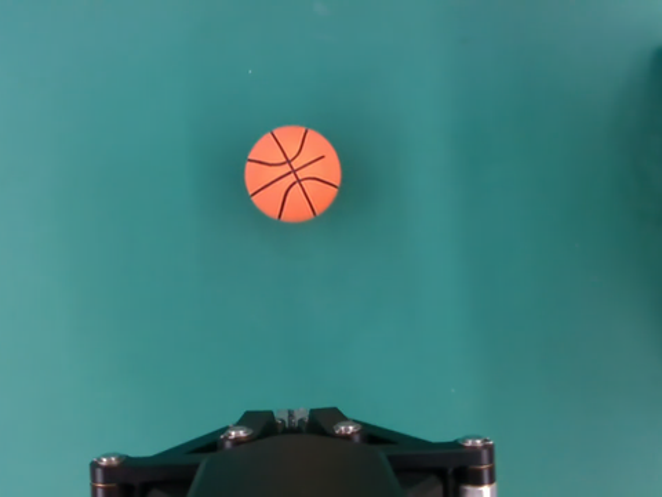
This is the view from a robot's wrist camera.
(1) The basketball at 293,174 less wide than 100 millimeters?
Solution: yes
